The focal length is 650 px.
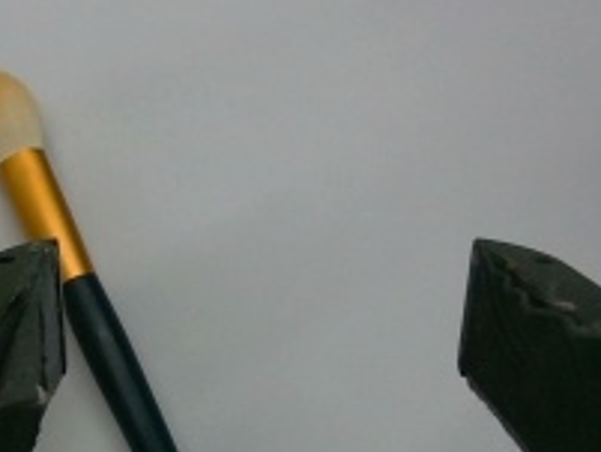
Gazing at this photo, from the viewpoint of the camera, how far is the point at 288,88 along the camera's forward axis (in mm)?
249

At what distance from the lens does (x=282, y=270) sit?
208 mm

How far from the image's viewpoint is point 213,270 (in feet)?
0.659

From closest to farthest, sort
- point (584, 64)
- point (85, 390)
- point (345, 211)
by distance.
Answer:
point (85, 390) < point (345, 211) < point (584, 64)

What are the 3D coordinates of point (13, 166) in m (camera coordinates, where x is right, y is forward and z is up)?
(-0.087, 0.187, 0.018)

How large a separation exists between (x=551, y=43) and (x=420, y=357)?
6.76 inches

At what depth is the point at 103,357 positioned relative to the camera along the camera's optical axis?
0.552 ft

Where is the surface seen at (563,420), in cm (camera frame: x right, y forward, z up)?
(3.1, 8.1, -2.3)

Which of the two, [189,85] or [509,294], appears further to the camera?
[189,85]

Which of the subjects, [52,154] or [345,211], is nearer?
[52,154]

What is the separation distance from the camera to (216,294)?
19.7 centimetres

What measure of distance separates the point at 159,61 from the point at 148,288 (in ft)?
0.305

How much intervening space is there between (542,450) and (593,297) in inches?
0.79

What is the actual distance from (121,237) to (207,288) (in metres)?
0.031

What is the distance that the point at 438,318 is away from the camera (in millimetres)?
216

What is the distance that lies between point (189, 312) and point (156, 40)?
4.39 inches

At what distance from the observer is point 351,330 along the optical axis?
204mm

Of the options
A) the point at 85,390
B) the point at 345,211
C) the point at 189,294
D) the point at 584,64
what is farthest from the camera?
the point at 584,64

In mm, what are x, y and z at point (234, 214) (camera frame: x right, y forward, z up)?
(-22, 214, 4)

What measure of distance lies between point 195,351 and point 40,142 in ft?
0.265

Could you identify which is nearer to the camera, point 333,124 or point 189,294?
point 189,294

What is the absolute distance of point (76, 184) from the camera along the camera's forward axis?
0.202 m

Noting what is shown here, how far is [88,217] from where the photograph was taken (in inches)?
7.77
